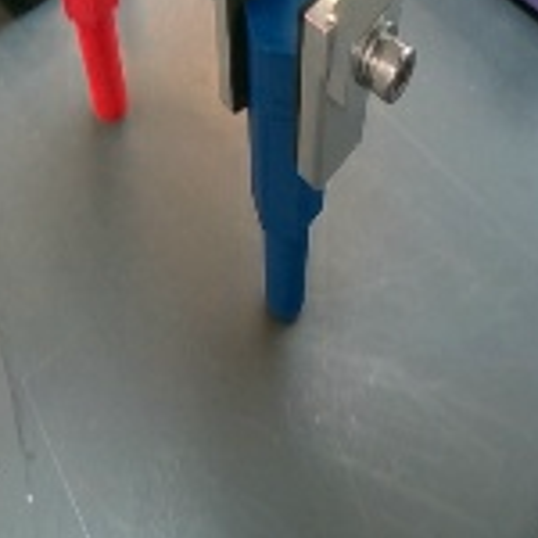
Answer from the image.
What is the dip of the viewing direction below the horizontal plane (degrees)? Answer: roughly 62 deg
